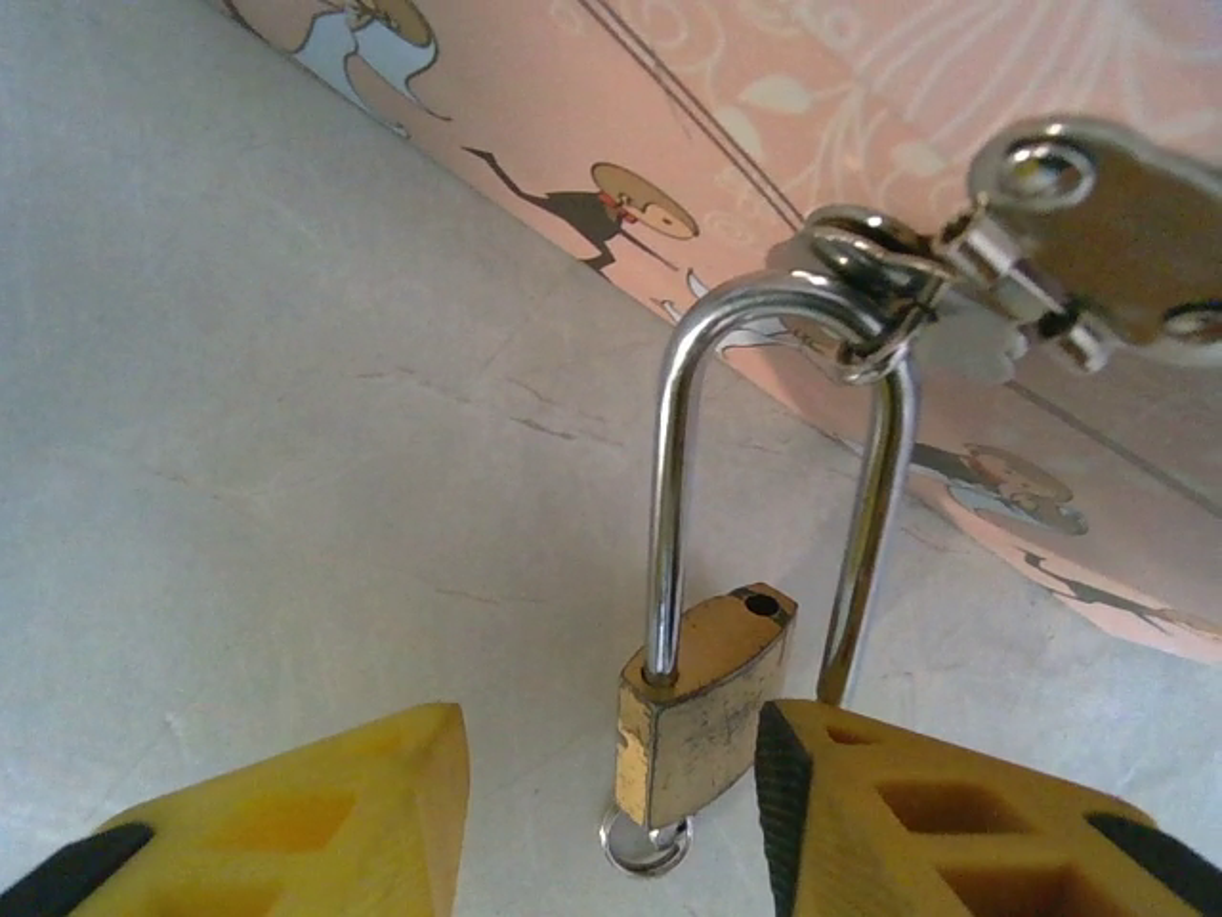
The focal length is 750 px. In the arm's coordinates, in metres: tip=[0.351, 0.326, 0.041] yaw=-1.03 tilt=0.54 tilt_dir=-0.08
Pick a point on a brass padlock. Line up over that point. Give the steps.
Brass padlock: at (703, 698)
Spot straight below the gripper: (560, 684)
Gap right in the image ≈ 0.013 m
Gap up in the image ≈ 0.004 m
Image right, in the arm's axes = (cos(yaw), sin(yaw)) = (cos(-1.03), sin(-1.03)) = (0.515, -0.857)
Image up, in the arm's axes = (-sin(yaw), cos(yaw)) = (0.857, 0.515)
Move = gap right × image right + gap up × image up = 0.013 × (0.515, -0.857) + 0.004 × (0.857, 0.515) = (0.010, -0.009) m
Target = tip + move = (0.351, 0.326) + (0.010, -0.009) = (0.361, 0.317) m
Length of the move = √(0.010² + (-0.009)²) = 0.013 m
Already lined up (within 0.02 m)? 0.013 < 0.02, so yes
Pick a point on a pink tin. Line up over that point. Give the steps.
Pink tin: at (821, 115)
Spot straight below the gripper: (560, 684)
Gap right in the image ≈ 0.001 m
Gap up in the image ≈ 0.059 m
Image right, in the arm's axes = (cos(yaw), sin(yaw)) = (cos(-1.03), sin(-1.03)) = (0.515, -0.857)
Image up, in the arm's axes = (-sin(yaw), cos(yaw)) = (0.857, 0.515)
Move = gap right × image right + gap up × image up = 0.001 × (0.515, -0.857) + 0.059 × (0.857, 0.515) = (0.051, 0.030) m
Target = tip + move = (0.351, 0.326) + (0.051, 0.030) = (0.402, 0.356) m
Length of the move = √(0.051² + 0.030²) = 0.059 m
Already lined up (within 0.02 m)? 0.059 ≥ 0.02, so no
